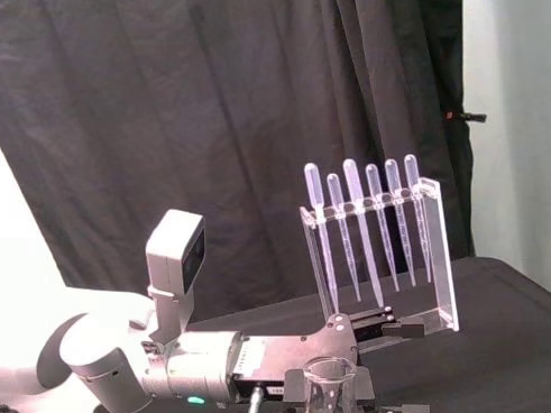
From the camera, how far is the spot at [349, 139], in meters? Roughly 0.974 m.
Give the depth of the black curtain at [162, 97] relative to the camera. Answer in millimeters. Estimated at 1193 mm.
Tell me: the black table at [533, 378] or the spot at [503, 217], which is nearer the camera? The nearer one is the black table at [533, 378].
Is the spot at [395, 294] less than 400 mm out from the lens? No.
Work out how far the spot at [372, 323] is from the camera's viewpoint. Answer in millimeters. Its depth is about 352 mm.
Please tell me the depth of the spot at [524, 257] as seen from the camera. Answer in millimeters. Estimated at 1175 mm.
